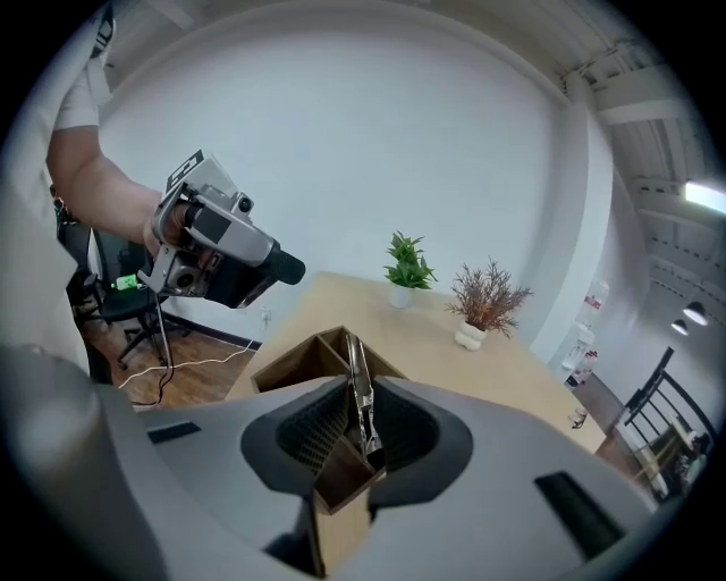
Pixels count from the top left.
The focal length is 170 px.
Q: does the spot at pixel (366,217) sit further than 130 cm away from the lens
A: no
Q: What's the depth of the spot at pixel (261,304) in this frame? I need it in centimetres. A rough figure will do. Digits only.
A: 104
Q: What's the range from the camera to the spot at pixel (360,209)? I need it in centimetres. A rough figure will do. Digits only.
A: 83
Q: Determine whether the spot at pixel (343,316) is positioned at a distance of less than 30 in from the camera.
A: yes
